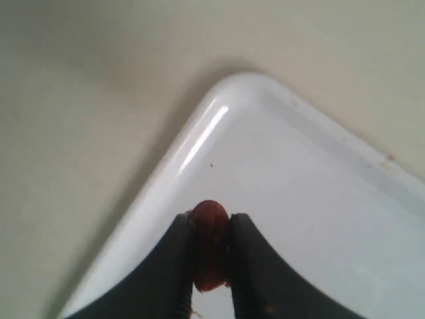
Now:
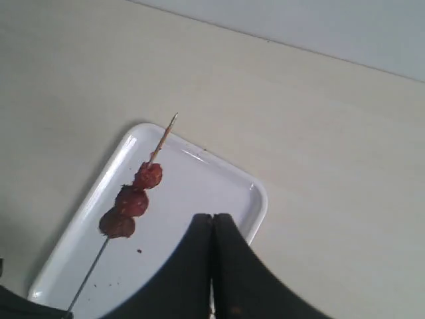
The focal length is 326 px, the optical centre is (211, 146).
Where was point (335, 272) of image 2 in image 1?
out of view
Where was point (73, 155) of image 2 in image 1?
[115, 120]
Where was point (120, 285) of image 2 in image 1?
out of view
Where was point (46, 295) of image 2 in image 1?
out of view
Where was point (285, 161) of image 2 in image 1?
out of view
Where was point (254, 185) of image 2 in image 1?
out of view
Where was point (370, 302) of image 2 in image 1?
out of view
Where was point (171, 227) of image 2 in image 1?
hidden
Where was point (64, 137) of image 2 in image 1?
[101, 85]
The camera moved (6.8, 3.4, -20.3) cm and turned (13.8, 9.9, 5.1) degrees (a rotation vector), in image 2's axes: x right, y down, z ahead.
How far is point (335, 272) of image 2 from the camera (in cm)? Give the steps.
Same point in image 1: out of view, so can't triangulate
Depth by eye ≈ 31.9 cm
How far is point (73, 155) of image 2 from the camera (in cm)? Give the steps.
Same point in image 1: (115, 120)
Lens distortion: small
Corrected for the turn = (115, 120) rotated by (-13.8, -9.9, -5.1) degrees = (49, 212)
Parallax in y = 212 − 155 = 57 px
Pixels from centre = 212 − 146 = 66 px
Depth = (focal length × move down − pixels from centre × move ahead) ÷ parallax = (326 × 3.4 − 66 × (-20.3)) ÷ 57 = (1108.4 − (-1339.8)) ÷ 57 = 2448.2 ÷ 57 = 43.0 cm
